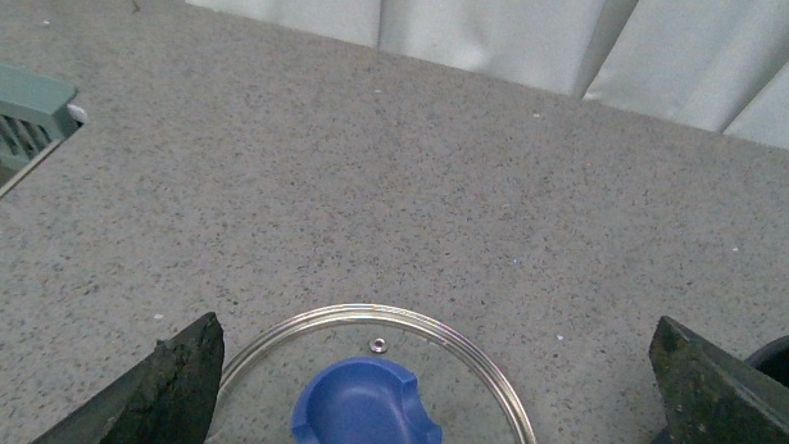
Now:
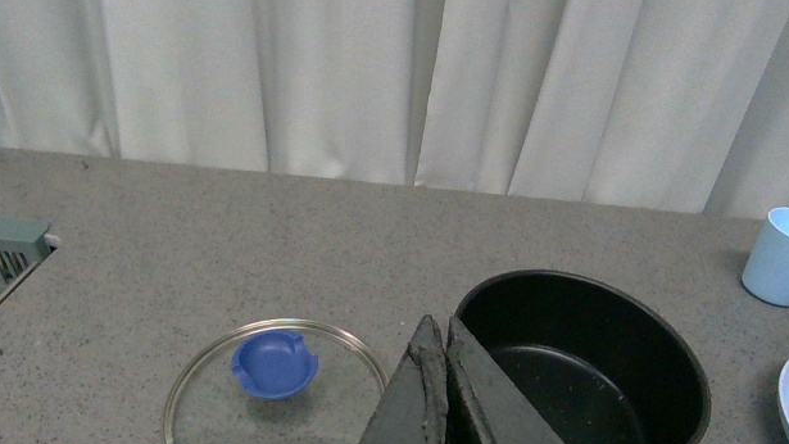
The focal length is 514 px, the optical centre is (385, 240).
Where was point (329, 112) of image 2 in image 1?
out of view
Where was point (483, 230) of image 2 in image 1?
[685, 189]
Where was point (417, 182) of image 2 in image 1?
[590, 95]
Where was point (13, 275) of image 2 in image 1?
[33, 149]
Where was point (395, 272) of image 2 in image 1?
[553, 243]
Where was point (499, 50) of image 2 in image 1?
out of view
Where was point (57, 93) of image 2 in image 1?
out of view
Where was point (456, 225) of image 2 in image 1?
[645, 174]
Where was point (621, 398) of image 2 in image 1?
out of view
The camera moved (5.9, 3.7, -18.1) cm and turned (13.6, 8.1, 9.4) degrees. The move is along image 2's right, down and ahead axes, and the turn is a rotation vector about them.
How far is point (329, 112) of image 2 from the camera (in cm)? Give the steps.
Match in image 1: out of view, so can't triangulate
Depth by eye ~ 63.7 cm
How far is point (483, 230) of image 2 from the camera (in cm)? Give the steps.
Match in image 1: (685, 189)
Lens distortion: small
Without the rotation = (685, 189) rotated by (-13.6, -8.1, -9.4) degrees = (592, 271)
Disparity in x = 592 - 483 = 109 px
Pixels from centre = 592 - 385 = 207 px
Depth = (focal length * move right - pixels from centre * move ahead) / disparity = (514 * 5.9 - 207 * (-18.1)) / 109 = (3032.6 - (-3746.7)) / 109 = 6779.3 / 109 = 62.2 cm
